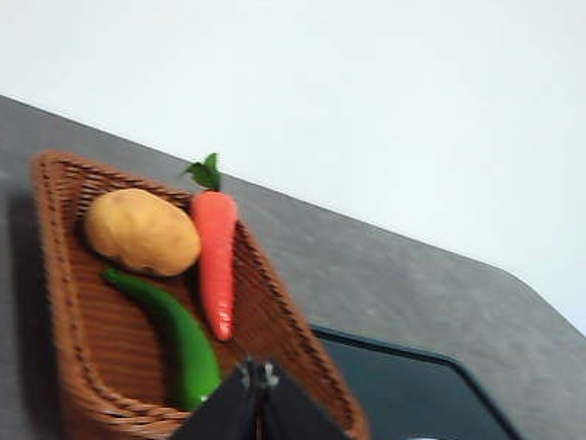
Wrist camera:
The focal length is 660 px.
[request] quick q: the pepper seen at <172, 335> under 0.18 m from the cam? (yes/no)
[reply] no
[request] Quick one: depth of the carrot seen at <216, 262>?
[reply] Approximately 52.4 cm.
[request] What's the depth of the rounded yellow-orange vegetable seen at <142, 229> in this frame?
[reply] It's roughly 49.2 cm from the lens.
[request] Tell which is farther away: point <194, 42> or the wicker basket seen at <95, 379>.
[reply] Point <194, 42> is the farther one.
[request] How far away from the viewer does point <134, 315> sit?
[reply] 47.0 cm.
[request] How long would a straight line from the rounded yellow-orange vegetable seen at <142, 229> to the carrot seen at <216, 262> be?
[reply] About 6.7 cm apart.
